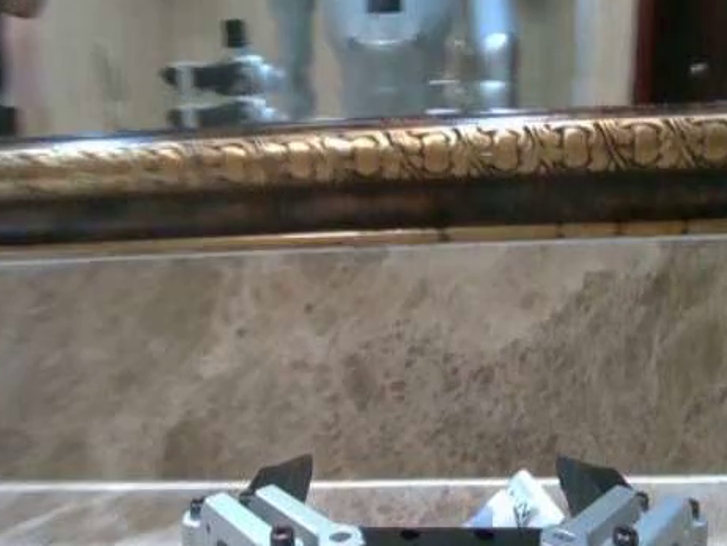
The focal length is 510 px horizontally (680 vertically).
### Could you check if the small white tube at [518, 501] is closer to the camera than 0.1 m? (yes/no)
No.

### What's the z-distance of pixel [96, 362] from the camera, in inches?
Estimated at 14.1 in.

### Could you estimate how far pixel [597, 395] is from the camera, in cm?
Depth: 31.2 cm.

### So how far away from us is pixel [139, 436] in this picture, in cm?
It's roughly 36.2 cm from the lens.

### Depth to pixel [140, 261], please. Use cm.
Approximately 34.4 cm.

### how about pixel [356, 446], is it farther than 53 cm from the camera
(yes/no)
No.

